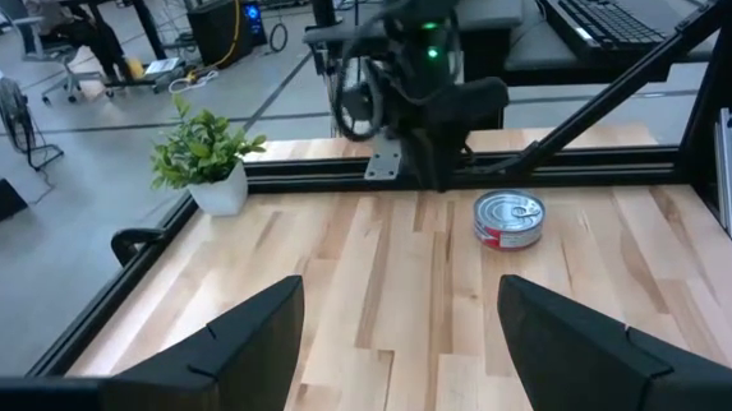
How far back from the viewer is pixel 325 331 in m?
0.444

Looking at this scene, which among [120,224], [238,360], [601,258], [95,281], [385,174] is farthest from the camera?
[120,224]

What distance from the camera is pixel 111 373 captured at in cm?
43.9

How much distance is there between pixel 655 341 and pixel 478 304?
0.390 metres

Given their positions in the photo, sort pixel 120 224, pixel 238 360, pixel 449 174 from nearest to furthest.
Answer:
pixel 238 360 < pixel 449 174 < pixel 120 224

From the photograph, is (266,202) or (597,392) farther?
(266,202)

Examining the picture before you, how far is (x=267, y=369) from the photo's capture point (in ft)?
0.251

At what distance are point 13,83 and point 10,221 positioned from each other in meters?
1.514

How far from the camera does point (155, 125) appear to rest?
3.516m

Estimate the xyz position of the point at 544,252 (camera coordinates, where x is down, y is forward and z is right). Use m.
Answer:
(0.056, 0.491, 0.214)

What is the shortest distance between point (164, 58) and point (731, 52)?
5211 millimetres

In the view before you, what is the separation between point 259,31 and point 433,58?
5.061 metres

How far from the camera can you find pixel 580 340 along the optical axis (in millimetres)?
72

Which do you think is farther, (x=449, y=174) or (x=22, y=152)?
(x=22, y=152)

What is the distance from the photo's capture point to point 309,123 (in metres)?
3.052

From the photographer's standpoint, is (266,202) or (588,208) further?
(266,202)

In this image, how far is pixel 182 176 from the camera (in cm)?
56.6

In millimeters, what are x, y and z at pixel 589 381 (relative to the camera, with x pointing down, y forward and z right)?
(30, 70, 39)

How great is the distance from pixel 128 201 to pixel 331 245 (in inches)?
96.59

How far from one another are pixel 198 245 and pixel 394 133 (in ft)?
1.133

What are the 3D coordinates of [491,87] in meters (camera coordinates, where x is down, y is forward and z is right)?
(-0.099, 0.348, 0.105)

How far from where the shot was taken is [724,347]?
363 millimetres

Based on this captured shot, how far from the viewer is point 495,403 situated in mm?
354
